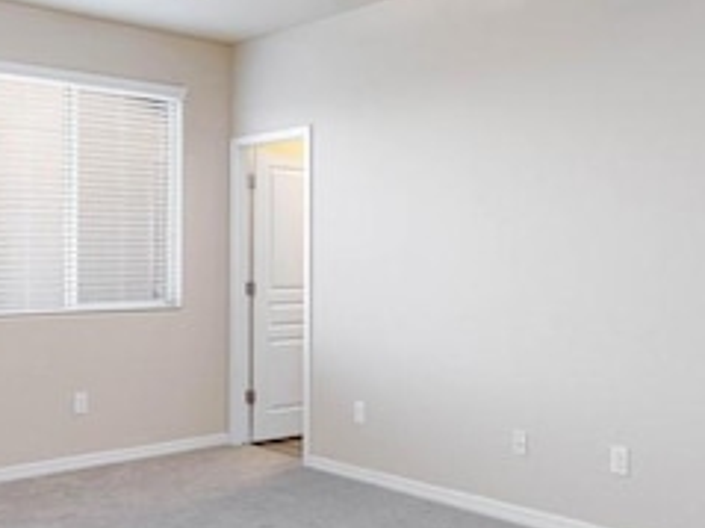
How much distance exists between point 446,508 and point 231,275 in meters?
2.30

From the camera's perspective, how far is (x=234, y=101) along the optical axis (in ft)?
20.5

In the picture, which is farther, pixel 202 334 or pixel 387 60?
pixel 202 334

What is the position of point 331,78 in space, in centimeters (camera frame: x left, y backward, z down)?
(13, -554, -112)

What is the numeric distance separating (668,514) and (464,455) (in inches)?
44.0

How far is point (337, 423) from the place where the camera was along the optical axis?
5550mm

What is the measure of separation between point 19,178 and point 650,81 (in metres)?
3.49

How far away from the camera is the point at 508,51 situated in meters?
4.58

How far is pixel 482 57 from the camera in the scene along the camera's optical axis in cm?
470

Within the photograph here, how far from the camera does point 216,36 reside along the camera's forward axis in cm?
598

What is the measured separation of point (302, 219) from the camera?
6.48 metres

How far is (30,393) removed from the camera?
5.34 meters

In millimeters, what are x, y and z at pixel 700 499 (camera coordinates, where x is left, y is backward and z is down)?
(-1414, -3876, 956)

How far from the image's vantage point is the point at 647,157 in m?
4.04

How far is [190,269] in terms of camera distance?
6.09 m

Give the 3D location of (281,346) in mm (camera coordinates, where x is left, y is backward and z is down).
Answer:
(496, -6466, 561)

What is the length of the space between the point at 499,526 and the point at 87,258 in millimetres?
2893

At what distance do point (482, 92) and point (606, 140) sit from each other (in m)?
0.77

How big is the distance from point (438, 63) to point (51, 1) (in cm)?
219
